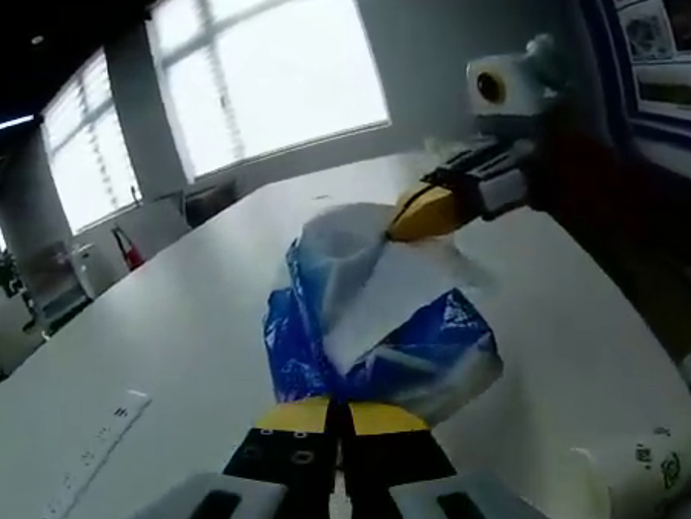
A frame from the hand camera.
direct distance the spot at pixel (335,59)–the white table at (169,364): 217.3 cm
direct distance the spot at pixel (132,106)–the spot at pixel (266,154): 159.2 cm
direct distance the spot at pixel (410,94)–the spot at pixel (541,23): 109.2 cm
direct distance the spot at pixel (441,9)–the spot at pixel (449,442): 227.6 cm
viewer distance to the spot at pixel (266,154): 235.3 cm
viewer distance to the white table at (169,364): 39.9 cm
